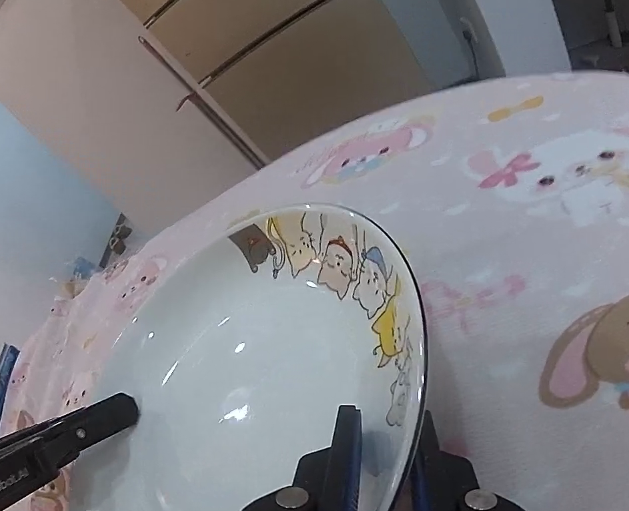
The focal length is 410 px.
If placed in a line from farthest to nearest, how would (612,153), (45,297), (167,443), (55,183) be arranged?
1. (55,183)
2. (45,297)
3. (167,443)
4. (612,153)

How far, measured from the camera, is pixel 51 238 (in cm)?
261.8

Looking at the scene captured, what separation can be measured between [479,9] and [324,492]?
4.142 ft

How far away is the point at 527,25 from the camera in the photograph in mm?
974

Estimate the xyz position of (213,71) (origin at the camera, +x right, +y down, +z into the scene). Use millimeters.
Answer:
(-284, -499, 1007)

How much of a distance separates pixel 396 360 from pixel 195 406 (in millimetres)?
117

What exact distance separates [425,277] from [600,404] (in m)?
0.09

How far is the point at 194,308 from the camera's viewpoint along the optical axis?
228 mm

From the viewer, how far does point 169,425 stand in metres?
0.19

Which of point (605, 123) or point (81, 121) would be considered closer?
point (605, 123)

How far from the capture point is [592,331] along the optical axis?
0.12m

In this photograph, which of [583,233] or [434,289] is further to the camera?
[434,289]

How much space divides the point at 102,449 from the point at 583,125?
0.31 m

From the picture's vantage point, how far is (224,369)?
20.0 cm

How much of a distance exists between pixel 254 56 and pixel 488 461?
1.08 meters

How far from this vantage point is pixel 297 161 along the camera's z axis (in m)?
0.32

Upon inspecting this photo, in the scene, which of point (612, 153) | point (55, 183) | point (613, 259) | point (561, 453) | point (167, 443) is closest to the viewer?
point (561, 453)

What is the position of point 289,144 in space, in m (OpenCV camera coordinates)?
(-0.078, -0.328, 1.183)

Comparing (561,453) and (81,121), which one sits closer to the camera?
(561,453)

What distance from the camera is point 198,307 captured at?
0.746ft

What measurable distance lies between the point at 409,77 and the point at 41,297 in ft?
8.55

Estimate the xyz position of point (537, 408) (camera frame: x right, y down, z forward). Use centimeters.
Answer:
(7.3, 4.9, 11.3)

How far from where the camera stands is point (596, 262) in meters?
0.13
